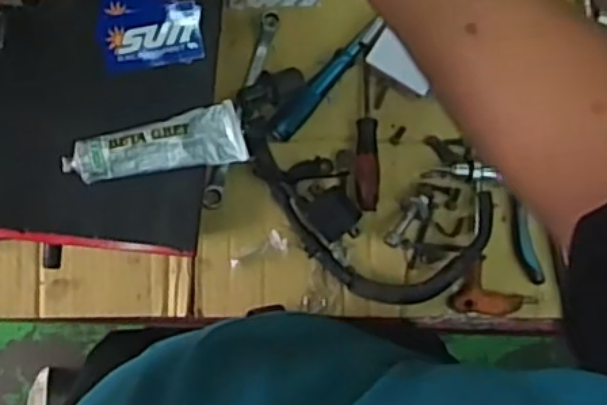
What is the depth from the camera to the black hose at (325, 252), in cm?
74.0
